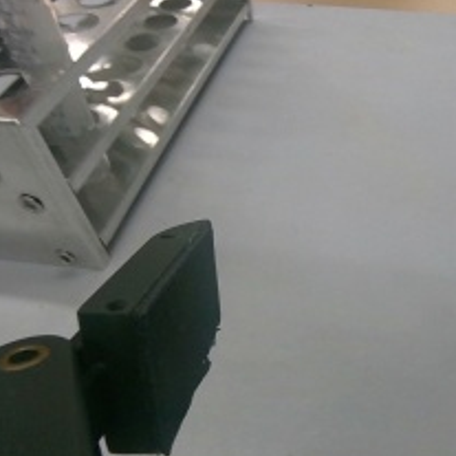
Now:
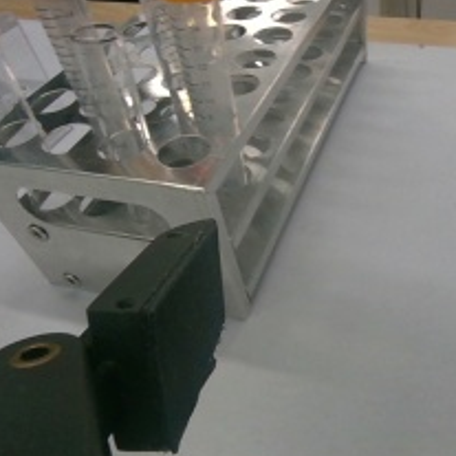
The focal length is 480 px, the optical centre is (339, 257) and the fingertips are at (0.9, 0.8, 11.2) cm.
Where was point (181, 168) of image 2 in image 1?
out of view
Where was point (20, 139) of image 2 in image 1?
out of view
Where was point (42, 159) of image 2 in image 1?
out of view
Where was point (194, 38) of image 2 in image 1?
out of view
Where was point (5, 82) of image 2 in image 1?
out of view
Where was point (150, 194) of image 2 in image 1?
out of view
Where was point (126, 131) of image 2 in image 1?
out of view
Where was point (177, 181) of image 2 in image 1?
out of view
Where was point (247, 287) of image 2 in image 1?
[101, 235]
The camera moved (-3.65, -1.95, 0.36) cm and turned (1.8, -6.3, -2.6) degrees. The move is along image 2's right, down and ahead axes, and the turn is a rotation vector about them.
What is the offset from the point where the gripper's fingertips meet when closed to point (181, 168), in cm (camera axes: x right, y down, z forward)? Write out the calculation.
In image 1: out of view, so can't triangulate
Depth by eye: about 16.0 cm
Right of the camera = (x - centre x) * depth / focal length = (181 - 339) * 16.0 / 480 = -5.3 cm
Down from the camera = (y - centre y) * depth / focal length = (168 - 257) * 16.0 / 480 = -3.0 cm
From the fingertips = (right, down, depth) - fingertips = (-5.3, -3.0, 16.0) - (0.9, 0.8, 11.2) = (-6.2, -3.8, 4.8) cm
Between the fingers? no
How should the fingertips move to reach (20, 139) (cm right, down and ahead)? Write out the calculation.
In image 1: out of view, so can't triangulate
Depth by eye: about 17.7 cm
Right of the camera = (x - centre x) * depth / focal length = (20 - 339) * 17.7 / 480 = -11.8 cm
Down from the camera = (y - centre y) * depth / focal length = (139 - 257) * 17.7 / 480 = -4.4 cm
From the fingertips = (right, down, depth) - fingertips = (-11.8, -4.4, 17.7) - (0.9, 0.8, 11.2) = (-12.7, -5.2, 6.5) cm
Between the fingers? no
